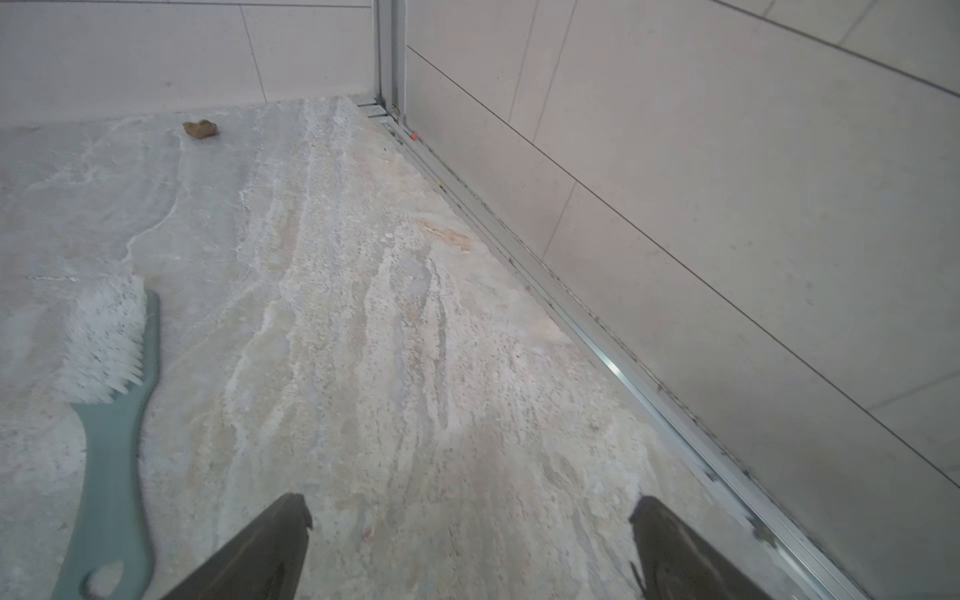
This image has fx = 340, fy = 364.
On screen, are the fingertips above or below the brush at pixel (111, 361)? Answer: Below.
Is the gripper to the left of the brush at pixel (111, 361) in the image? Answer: No.
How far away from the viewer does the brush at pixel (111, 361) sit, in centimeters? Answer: 18.8
